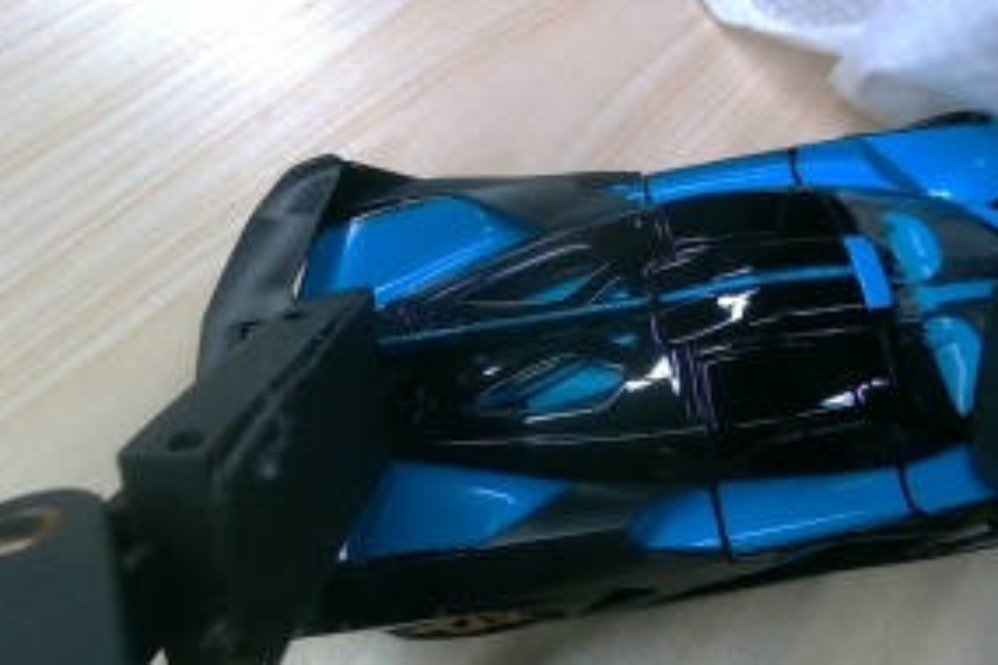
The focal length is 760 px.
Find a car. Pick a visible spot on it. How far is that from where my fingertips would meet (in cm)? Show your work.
Where the fingertips would meet: at (671, 334), depth ≈ 11.4 cm
Car: at (681, 341), depth ≈ 9.9 cm
Ahead = object depth - fingertip depth = 9.9 - 11.4 = -1.5 cm
Right of the fingertips ≈ 0.0 cm
Down from the fingertips ≈ 0.0 cm
Total distance = sqrt(ahead^2 + right^2 + down^2) = sqrt((-1.5)^2 + 0.0^2 + 0.0^2) = 1.5 cm
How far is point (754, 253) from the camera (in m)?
0.10
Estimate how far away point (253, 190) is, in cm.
15.7
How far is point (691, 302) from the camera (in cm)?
10.1
